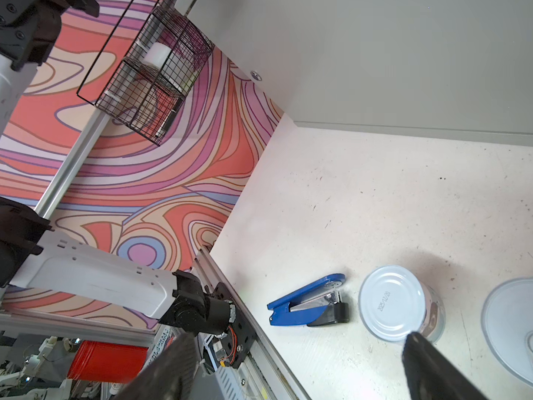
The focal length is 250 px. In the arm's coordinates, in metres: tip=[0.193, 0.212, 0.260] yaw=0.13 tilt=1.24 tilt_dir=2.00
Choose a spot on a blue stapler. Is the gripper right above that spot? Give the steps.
Blue stapler: at (314, 305)
Spot straight below the gripper: (464, 384)
Offset right in the image ≈ -0.164 m
Offset up in the image ≈ 0.100 m
Image right, in the arm's axes = (cos(yaw), sin(yaw)) = (cos(0.13), sin(0.13)) = (0.992, 0.130)
Image up, in the arm's axes = (-sin(yaw), cos(yaw)) = (-0.130, 0.992)
Move = offset right * image right + offset up * image up = -0.164 * (0.992, 0.130) + 0.100 * (-0.130, 0.992) = (-0.176, 0.078) m
Target = tip + move = (0.193, 0.212) + (-0.176, 0.078) = (0.017, 0.290) m
Length of the move = sqrt((-0.176)^2 + 0.078^2) = 0.193 m
Lined up (within 0.02 m)? 0.193 >= 0.02, so no
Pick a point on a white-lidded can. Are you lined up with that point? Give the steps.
White-lidded can: at (400, 307)
Spot straight below the gripper: (464, 384)
Offset right in the image ≈ -0.022 m
Offset up in the image ≈ 0.060 m
Image right, in the arm's axes = (cos(yaw), sin(yaw)) = (cos(0.13), sin(0.13)) = (0.992, 0.130)
Image up, in the arm's axes = (-sin(yaw), cos(yaw)) = (-0.130, 0.992)
Move = offset right * image right + offset up * image up = -0.022 * (0.992, 0.130) + 0.060 * (-0.130, 0.992) = (-0.030, 0.057) m
Target = tip + move = (0.193, 0.212) + (-0.030, 0.057) = (0.163, 0.269) m
Length of the move = sqrt((-0.030)^2 + 0.057^2) = 0.064 m
Lined up (within 0.02 m)? 0.064 >= 0.02, so no
